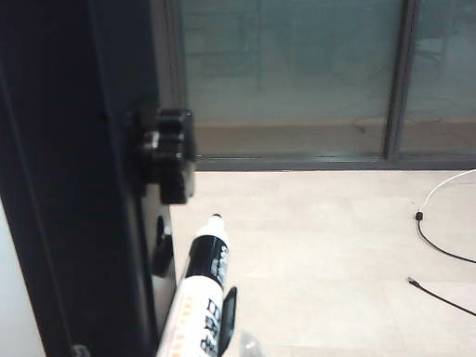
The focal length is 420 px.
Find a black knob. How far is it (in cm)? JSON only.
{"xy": [169, 144], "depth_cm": 9.1}
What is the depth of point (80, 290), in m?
0.099
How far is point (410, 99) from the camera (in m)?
1.992
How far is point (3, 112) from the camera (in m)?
0.083
